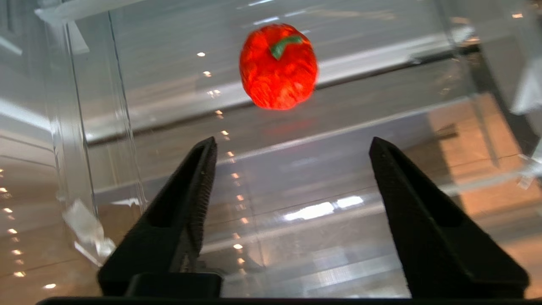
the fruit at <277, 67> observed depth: 228 millimetres
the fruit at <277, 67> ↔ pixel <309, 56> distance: 28 millimetres
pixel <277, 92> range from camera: 234 millimetres
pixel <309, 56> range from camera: 230 millimetres
